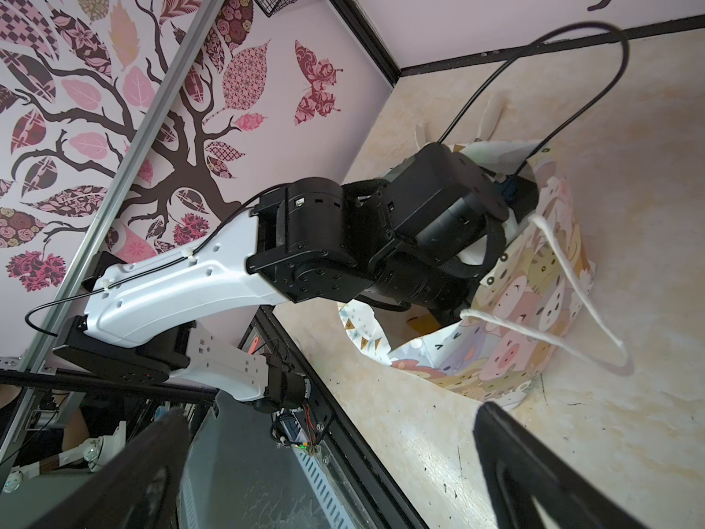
In this image, which is closer: the spot at (x=334, y=115) or the spot at (x=122, y=440)? In this photo, of the spot at (x=334, y=115) and the spot at (x=122, y=440), the one closer to the camera is the spot at (x=334, y=115).
In this image, which is closer: the spot at (x=5, y=285) or the spot at (x=491, y=460)? In this photo, of the spot at (x=5, y=285) and the spot at (x=491, y=460), the one closer to the camera is the spot at (x=491, y=460).
In this image, which is closer: the spot at (x=425, y=440) or the spot at (x=353, y=387)? In this photo, of the spot at (x=425, y=440) and the spot at (x=353, y=387), the one closer to the camera is the spot at (x=425, y=440).
